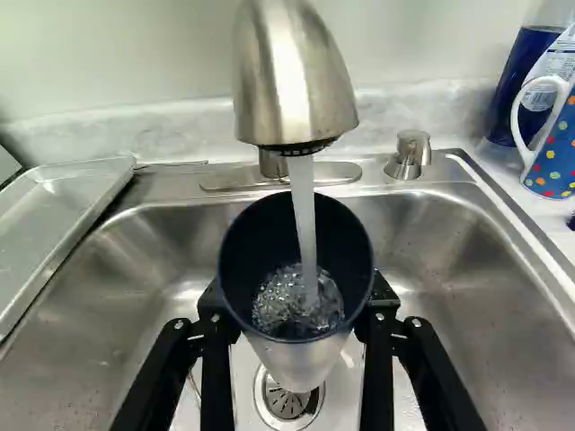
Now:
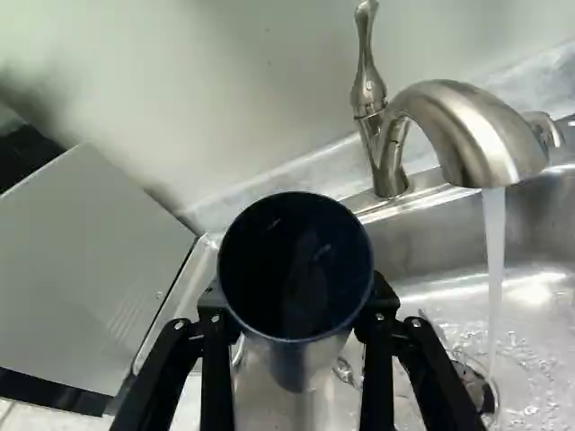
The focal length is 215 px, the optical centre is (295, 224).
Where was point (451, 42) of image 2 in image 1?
[370, 30]
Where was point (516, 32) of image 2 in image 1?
[430, 48]
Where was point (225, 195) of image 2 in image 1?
[73, 119]
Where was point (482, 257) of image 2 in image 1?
hidden
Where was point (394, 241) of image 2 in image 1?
hidden
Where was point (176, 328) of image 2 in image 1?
on the gripper
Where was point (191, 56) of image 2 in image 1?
out of view
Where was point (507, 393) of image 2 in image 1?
[331, 392]
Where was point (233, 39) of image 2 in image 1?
out of view
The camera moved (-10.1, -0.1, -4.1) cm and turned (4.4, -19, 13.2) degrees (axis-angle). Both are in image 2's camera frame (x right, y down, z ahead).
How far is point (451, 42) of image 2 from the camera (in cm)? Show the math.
In image 1: (370, 30)
Lens distortion: too large to triangulate
Estimated depth ~ 32.1 cm
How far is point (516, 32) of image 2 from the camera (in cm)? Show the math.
In image 1: (430, 48)
Lens distortion: too large to triangulate
Estimated depth ~ 30.3 cm
